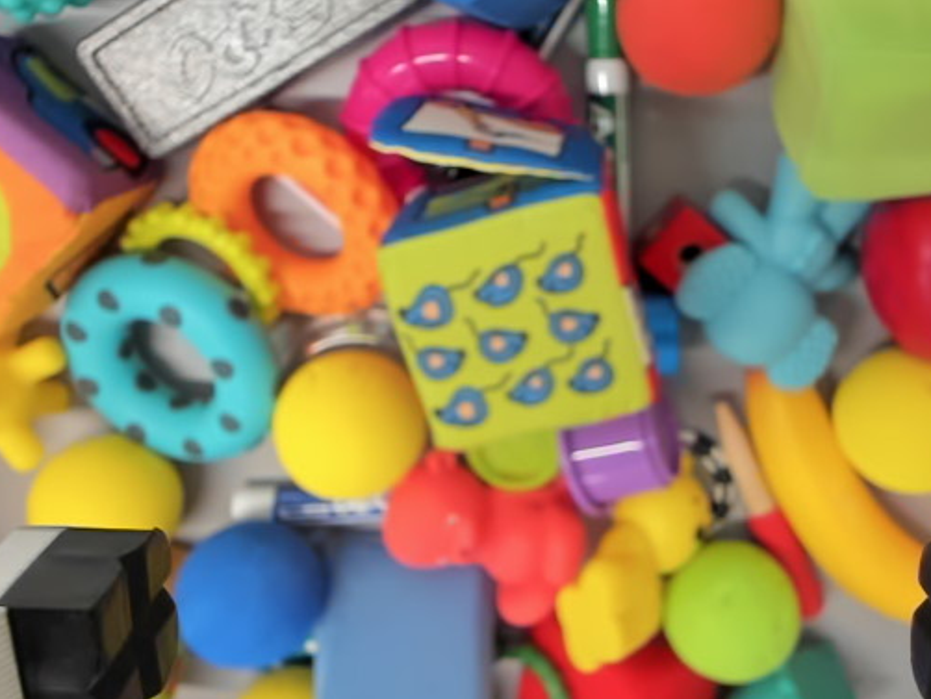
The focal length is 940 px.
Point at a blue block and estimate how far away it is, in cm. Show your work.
Location: (405, 653)
Edges: (315, 640), (494, 650)
Span in pixels = √((494 − 315)² + (650 − 640)²) = 179 px
Real span ≈ 8.1 cm
Depth = focal length × real span / span in pixels = 940 × 8.1 / 179 = 42.5 cm
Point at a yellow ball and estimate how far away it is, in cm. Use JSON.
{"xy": [349, 421], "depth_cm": 37.0}
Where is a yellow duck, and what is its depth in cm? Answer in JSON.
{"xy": [622, 579], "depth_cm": 39.5}
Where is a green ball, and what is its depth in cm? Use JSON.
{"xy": [733, 610], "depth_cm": 40.9}
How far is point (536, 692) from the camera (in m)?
0.46
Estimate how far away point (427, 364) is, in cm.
30.5
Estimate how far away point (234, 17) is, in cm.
35.8
